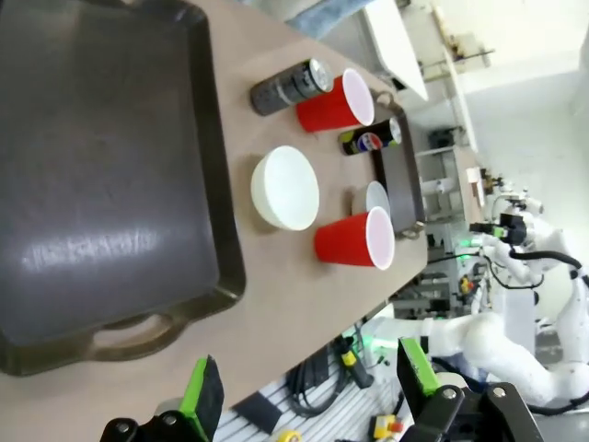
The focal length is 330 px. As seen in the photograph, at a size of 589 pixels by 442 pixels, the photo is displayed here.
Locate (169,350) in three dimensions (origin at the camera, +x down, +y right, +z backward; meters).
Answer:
(0.128, -0.123, -0.320)

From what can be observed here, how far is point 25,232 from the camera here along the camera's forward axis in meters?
0.221

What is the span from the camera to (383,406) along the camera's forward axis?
102.6 centimetres

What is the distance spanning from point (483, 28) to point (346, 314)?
4.478 m

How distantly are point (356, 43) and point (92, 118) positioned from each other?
0.992m

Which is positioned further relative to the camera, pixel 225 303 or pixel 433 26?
pixel 433 26

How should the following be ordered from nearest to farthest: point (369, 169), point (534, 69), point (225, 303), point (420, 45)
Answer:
point (225, 303)
point (369, 169)
point (534, 69)
point (420, 45)

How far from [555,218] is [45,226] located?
5.347 m

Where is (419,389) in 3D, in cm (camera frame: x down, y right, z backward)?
(5.5, 4.5, -9.9)

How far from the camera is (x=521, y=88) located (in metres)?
3.076

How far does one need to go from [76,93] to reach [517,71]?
167.03 inches

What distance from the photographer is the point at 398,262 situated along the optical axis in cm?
81.5

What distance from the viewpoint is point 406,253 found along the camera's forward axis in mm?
866

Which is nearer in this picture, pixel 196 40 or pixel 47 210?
pixel 47 210

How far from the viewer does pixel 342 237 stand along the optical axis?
1.607 ft

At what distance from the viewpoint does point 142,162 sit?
0.322 metres

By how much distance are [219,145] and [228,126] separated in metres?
0.065

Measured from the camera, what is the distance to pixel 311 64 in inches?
15.69

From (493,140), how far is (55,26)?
5276mm

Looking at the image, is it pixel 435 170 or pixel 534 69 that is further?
pixel 435 170

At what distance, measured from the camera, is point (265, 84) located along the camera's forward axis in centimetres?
43.9

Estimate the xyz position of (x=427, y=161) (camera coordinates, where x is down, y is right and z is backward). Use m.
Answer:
(-0.885, 1.863, -4.126)

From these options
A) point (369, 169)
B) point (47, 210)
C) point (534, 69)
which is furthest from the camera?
point (534, 69)
